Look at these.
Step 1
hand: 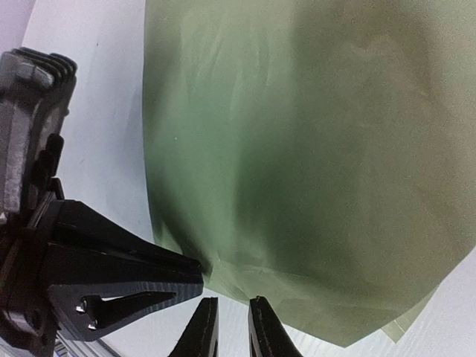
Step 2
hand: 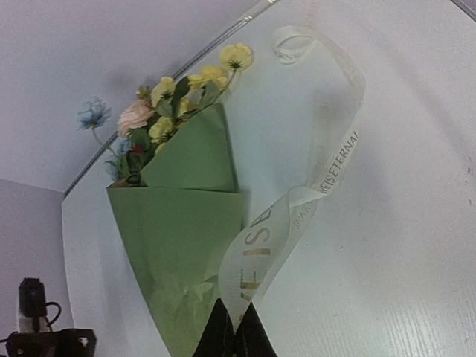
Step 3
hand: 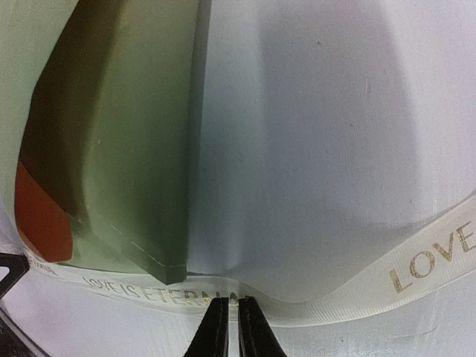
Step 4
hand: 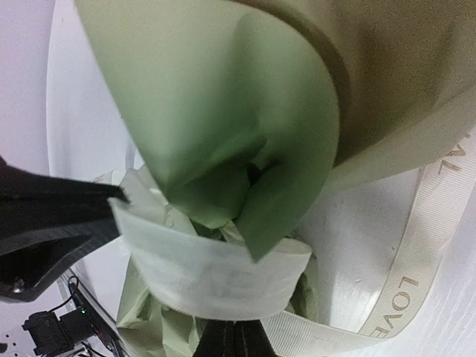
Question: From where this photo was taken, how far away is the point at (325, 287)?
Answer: Approximately 129 mm.

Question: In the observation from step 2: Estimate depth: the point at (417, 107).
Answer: 235 mm from the camera.

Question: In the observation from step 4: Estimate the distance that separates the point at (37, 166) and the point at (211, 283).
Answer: I get 545 mm.

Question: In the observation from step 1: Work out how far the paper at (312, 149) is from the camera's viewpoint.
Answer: I'd estimate 123 mm.

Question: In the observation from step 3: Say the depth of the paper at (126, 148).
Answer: It's roughly 73 mm from the lens.

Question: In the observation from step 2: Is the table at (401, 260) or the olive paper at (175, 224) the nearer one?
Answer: The table is nearer.

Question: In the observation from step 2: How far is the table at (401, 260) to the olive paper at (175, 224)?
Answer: Straight line: 282 mm.

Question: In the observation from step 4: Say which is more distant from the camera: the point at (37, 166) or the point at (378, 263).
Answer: The point at (37, 166) is the more distant one.

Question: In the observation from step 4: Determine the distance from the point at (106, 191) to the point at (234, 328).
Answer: Around 61 mm.

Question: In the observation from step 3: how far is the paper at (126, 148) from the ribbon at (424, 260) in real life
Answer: Just about 103 mm.

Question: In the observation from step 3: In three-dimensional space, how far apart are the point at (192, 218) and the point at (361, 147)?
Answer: Best guess: 67 mm.

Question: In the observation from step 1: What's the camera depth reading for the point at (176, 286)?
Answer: About 118 mm from the camera.

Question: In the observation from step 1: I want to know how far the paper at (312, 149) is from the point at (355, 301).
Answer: Approximately 85 mm.

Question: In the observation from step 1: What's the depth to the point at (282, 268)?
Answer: Roughly 134 mm.

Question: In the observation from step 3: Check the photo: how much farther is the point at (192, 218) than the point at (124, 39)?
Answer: About 33 mm.

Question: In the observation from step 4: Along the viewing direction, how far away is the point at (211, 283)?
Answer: 71 mm or so.

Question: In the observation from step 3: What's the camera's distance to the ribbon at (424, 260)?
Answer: Roughly 66 mm from the viewpoint.

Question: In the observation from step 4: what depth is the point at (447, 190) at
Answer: Looks like 84 mm.

